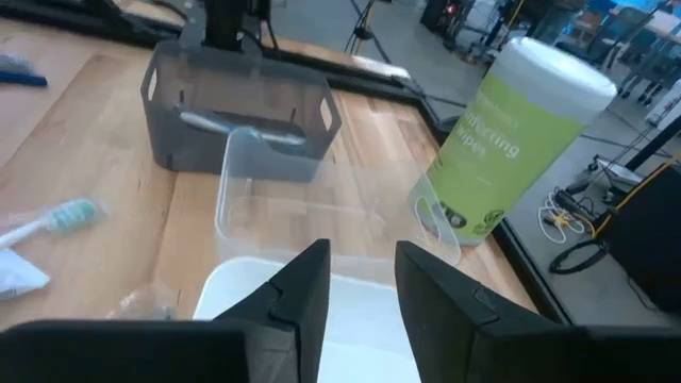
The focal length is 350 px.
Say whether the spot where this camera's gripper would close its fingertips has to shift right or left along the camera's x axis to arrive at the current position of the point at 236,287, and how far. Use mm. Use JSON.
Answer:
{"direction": "left", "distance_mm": 74}

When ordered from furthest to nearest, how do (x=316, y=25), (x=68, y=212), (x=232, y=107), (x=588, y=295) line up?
1. (x=316, y=25)
2. (x=588, y=295)
3. (x=232, y=107)
4. (x=68, y=212)

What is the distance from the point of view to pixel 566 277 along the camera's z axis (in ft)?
5.70

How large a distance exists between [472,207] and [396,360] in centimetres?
18.1

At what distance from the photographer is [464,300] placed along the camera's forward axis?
0.218 feet

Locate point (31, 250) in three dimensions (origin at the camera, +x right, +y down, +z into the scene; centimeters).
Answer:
(-23.1, 4.3, 25.7)

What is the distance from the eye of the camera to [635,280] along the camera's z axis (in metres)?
1.78

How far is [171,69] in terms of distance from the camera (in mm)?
401

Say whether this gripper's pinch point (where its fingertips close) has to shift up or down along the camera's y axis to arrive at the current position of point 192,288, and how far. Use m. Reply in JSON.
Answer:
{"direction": "down", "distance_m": 0.058}

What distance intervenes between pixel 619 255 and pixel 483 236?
78.70 inches

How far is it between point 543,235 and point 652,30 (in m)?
3.62

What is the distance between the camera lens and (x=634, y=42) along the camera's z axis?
398.0 cm

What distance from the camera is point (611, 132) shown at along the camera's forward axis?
364.4 cm

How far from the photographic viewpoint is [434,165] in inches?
15.88

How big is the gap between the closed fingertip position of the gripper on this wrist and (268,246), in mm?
234

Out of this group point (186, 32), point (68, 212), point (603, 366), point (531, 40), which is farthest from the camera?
point (186, 32)

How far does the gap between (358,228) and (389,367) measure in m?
0.15

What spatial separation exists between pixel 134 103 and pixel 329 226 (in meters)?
0.28

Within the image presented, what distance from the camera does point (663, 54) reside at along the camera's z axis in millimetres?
3821

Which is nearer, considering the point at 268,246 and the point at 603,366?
the point at 603,366

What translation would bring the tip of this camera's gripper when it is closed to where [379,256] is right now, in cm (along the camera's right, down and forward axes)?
(3.2, 4.7, 25.3)

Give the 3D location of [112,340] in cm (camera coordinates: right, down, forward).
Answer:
(-2.2, 1.4, 3.3)

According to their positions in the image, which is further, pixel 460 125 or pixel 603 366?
pixel 460 125

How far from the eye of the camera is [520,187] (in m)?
0.35

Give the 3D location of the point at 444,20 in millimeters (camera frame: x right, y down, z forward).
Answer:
(1419, -2325, 4609)

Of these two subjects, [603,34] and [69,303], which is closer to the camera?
[69,303]

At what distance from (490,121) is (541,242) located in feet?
6.31
